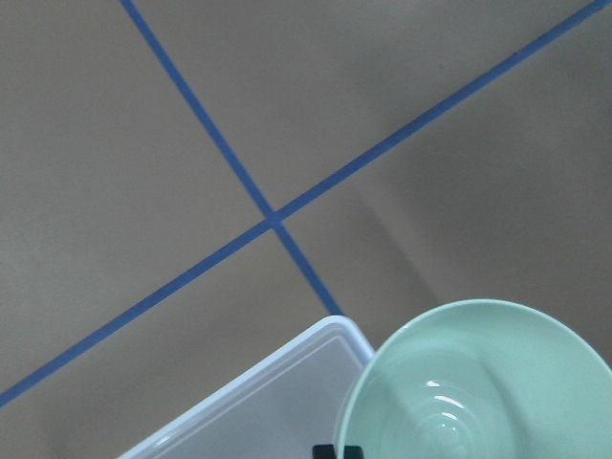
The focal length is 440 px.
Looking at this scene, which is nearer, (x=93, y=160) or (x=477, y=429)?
(x=477, y=429)

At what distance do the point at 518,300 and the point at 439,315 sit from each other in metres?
0.197

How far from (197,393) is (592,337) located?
32.2cm

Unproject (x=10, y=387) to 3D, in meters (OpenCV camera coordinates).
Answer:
(-0.257, 0.135, 0.383)

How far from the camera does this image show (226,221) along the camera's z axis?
39.2 centimetres

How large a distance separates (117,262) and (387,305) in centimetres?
23.9

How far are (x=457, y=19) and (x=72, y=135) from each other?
1.226ft

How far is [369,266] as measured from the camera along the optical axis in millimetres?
376

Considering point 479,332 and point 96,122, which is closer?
point 479,332

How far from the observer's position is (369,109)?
399 millimetres

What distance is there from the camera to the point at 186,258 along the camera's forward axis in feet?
1.278

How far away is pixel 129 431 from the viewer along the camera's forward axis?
36.9cm

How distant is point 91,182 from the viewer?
0.409 meters

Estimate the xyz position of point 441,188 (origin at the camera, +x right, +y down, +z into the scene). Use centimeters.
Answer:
(11.6, -3.7, 38.2)

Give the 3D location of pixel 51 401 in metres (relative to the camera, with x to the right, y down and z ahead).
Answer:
(-0.218, 0.144, 0.378)

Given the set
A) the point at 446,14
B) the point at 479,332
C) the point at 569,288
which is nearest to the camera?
the point at 479,332

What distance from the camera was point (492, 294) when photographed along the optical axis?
36.4 cm

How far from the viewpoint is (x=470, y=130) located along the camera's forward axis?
38.8cm

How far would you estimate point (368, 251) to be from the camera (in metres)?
0.378

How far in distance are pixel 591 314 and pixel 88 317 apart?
420 millimetres

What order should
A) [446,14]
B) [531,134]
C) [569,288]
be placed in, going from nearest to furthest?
[569,288] → [531,134] → [446,14]

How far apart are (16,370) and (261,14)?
390 mm

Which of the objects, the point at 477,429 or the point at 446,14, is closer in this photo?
the point at 477,429
